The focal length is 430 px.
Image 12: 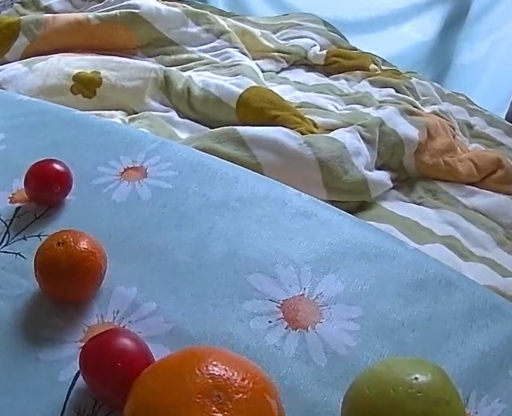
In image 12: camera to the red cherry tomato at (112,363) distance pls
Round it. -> Around 15 centimetres
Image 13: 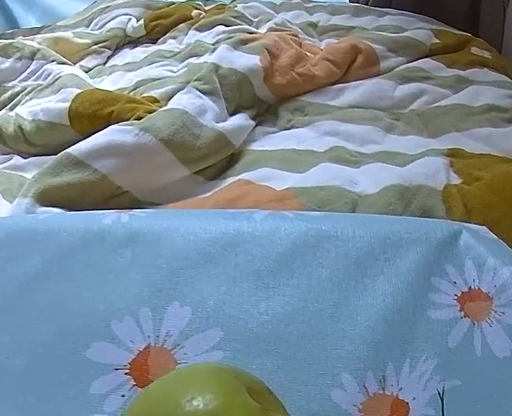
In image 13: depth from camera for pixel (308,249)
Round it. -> Around 21 centimetres
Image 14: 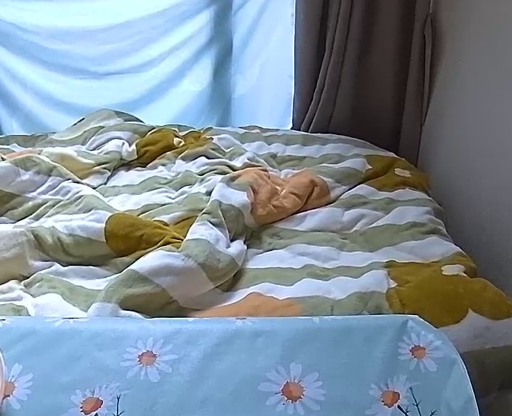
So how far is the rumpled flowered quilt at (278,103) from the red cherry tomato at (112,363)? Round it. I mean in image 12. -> Around 61 centimetres
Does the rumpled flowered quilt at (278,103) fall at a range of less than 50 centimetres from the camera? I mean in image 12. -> No
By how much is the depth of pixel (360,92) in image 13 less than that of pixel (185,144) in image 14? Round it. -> 58 centimetres
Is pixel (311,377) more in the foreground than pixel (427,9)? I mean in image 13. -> Yes
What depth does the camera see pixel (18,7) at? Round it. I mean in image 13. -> Around 127 centimetres
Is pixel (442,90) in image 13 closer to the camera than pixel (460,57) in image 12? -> Yes
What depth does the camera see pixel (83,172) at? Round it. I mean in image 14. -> Around 107 centimetres
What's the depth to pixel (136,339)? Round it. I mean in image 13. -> Around 18 centimetres
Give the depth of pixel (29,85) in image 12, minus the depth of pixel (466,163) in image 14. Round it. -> -39 centimetres
